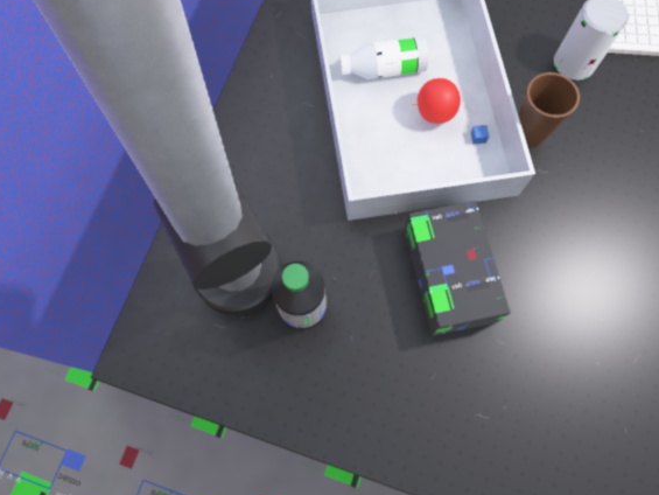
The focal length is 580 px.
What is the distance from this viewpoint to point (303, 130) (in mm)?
907

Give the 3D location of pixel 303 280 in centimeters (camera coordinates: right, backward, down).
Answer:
(-3.0, -66.4, 3.8)

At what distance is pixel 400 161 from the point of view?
884 millimetres

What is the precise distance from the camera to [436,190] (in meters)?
0.801

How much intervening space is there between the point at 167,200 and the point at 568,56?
0.692 meters

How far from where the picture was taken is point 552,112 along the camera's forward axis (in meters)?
0.865

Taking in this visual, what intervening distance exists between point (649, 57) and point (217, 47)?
97.2cm

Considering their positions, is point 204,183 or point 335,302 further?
point 335,302

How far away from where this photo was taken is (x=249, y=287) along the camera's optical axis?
79.1 centimetres

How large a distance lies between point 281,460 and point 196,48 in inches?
38.76

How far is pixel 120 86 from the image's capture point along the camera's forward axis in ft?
1.124

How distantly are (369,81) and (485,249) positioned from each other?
13.59 inches

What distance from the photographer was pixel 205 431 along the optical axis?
4.520 ft

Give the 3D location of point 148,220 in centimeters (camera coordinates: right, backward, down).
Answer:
(-43.2, -137.1, -6.6)

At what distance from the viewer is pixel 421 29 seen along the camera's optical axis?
961 mm

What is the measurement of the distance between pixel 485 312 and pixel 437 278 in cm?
7.4

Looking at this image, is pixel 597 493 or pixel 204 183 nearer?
pixel 204 183

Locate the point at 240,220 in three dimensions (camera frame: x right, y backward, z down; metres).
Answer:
(-0.096, -0.621, -0.030)

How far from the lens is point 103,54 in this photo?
1.031 ft

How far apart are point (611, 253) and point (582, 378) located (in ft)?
0.621
